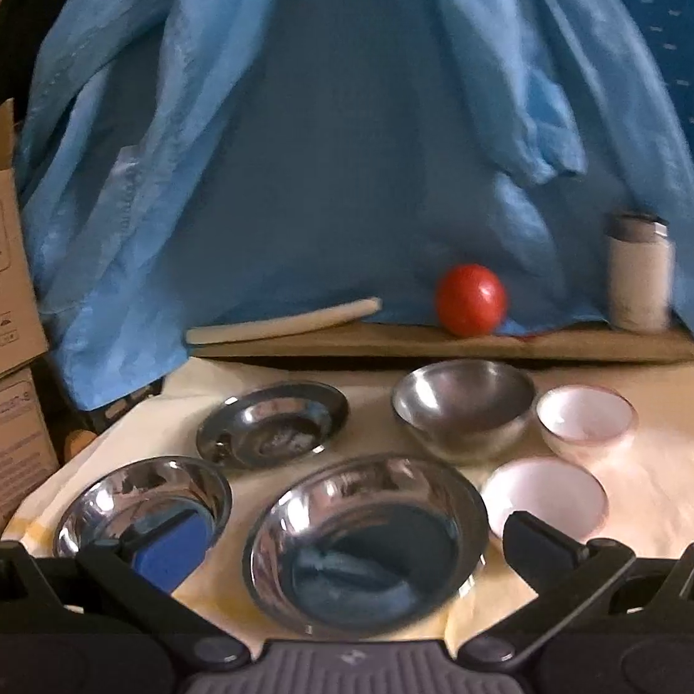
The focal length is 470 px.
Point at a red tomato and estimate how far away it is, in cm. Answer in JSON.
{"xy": [471, 300], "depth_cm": 41.4}
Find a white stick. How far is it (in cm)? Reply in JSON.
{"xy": [287, 323], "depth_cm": 51.8}
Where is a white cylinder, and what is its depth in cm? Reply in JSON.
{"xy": [639, 272], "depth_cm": 35.9}
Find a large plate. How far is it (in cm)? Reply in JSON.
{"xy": [143, 507], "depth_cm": 37.6}
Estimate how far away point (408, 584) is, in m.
0.27
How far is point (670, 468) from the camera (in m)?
0.32
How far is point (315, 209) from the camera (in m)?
0.48
